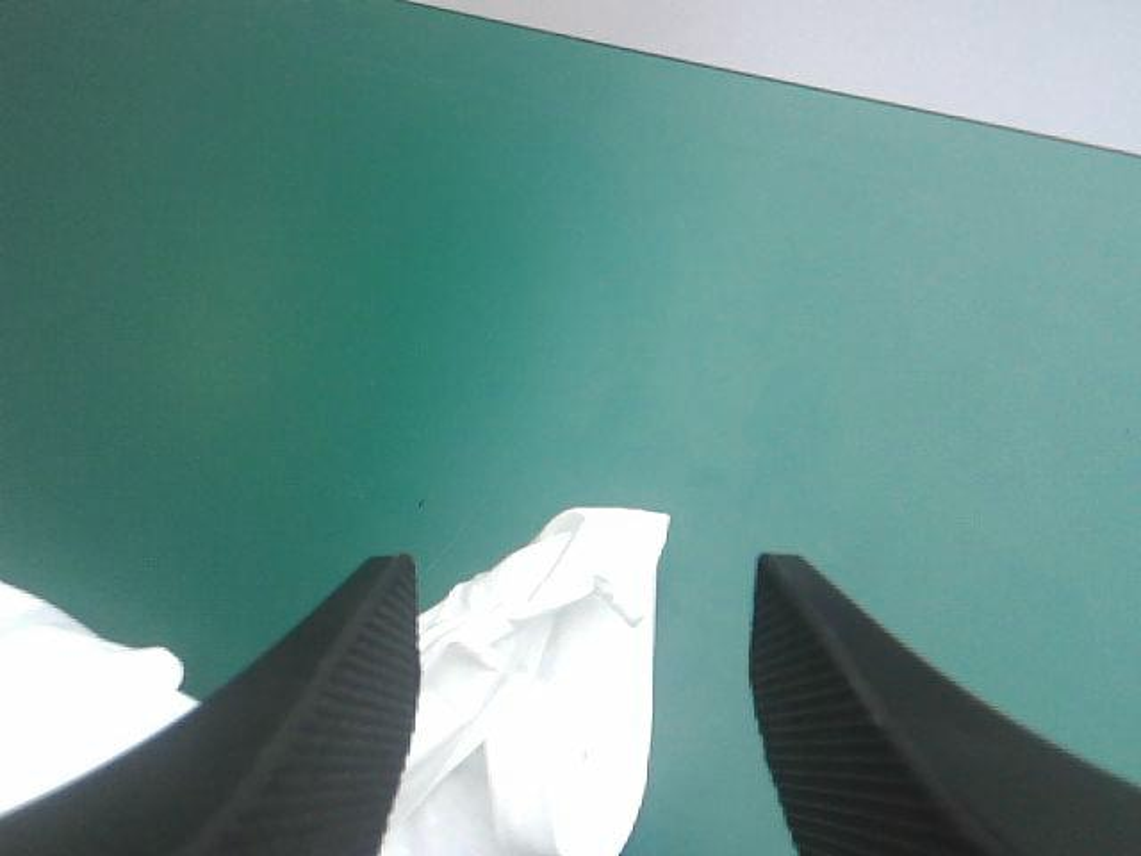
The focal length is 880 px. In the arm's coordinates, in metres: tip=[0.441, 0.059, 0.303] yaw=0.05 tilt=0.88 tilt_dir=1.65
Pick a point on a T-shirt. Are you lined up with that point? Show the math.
T-shirt: at (555, 712)
Where the gripper would land if it went straight down: (586, 779)
Error right in the image ≈ -0.011 m
Error up in the image ≈ 0.022 m
Image right, in the arm's axes = (cos(yaw), sin(yaw)) = (cos(0.05), sin(0.05)) = (0.999, 0.050)
Image up, in the arm's axes = (-sin(yaw), cos(yaw)) = (-0.050, 0.999)
Move = error right × image right + error up × image up = -0.011 × (0.999, 0.050) + 0.022 × (-0.050, 0.999) = (-0.012, 0.021) m
Goal = tip + move = (0.441, 0.059) + (-0.012, 0.021) = (0.429, 0.080) m
Distance to move = √((-0.012)² + 0.021²) = 0.024 m
Lined up (within 0.02 m)? 0.024 ≥ 0.02, so no
